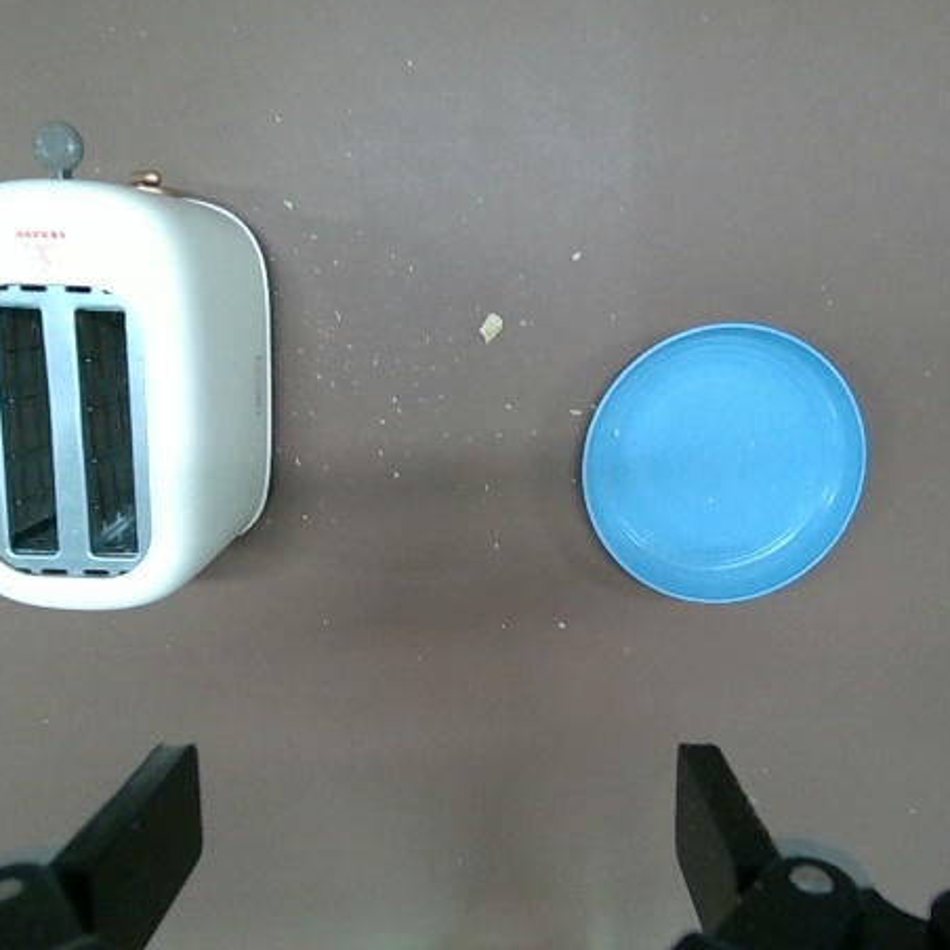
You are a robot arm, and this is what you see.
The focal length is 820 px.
The breadth of the blue plate at (726, 455) is about 7.7 inches.
The direct distance between the blue plate at (726, 455) and the white toaster at (99, 404) works out to 15.9 inches.
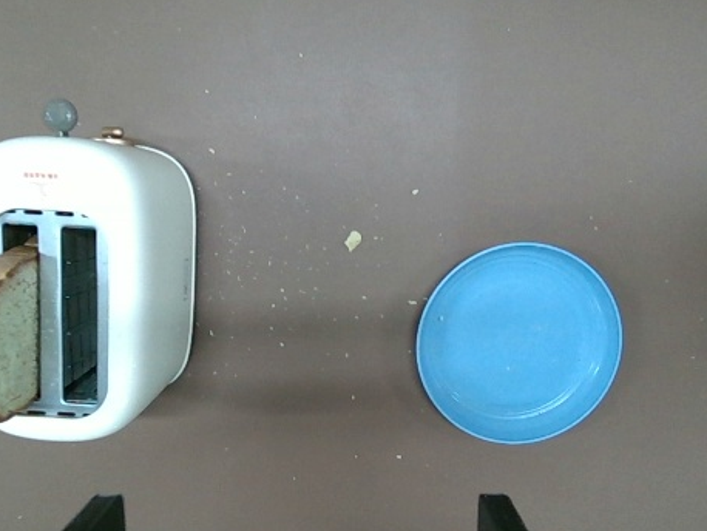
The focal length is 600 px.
The direct distance between the toaster at (108, 201) and the blue plate at (519, 328) works out to 15.3 inches.
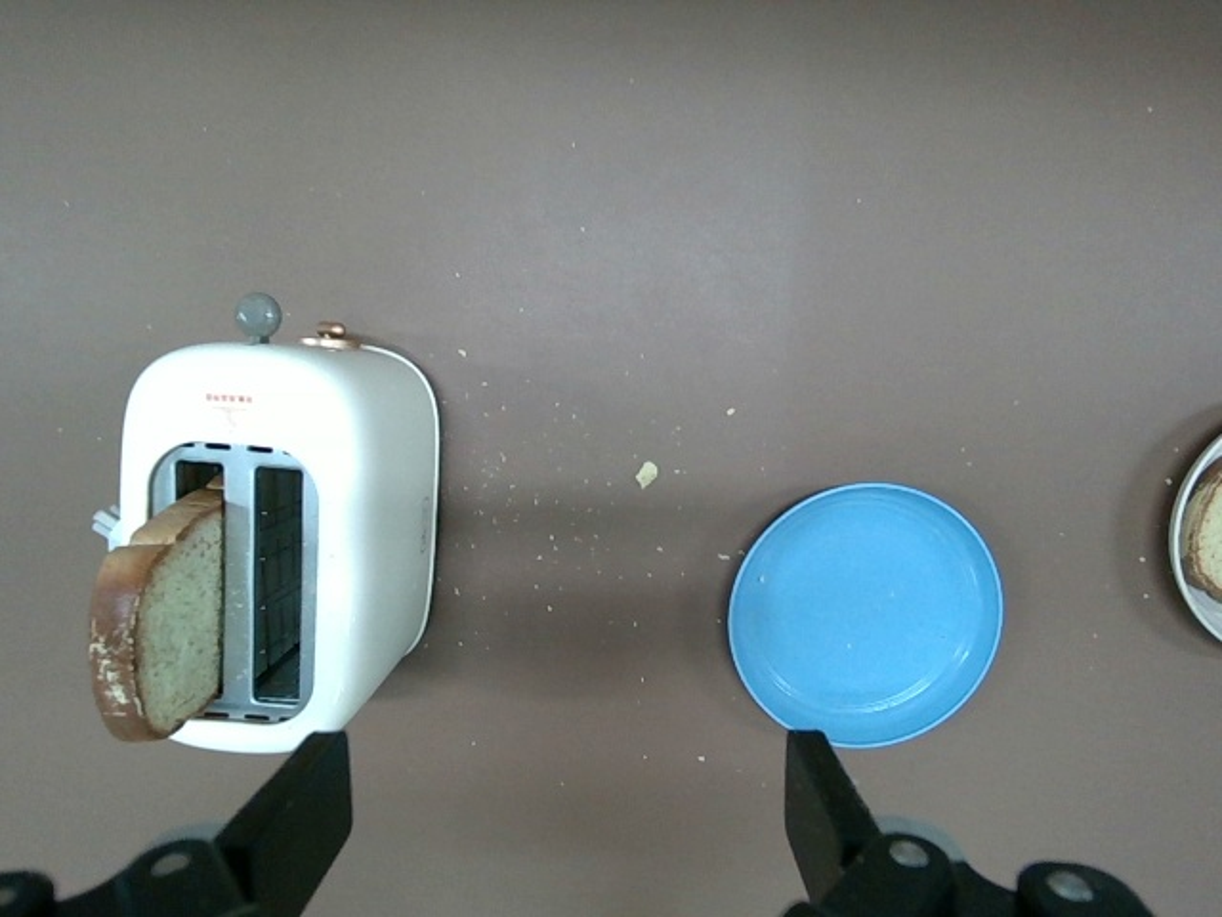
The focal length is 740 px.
The direct distance between the blue plate at (867, 593) and the bread slice at (159, 593) works out to 17.6 inches.
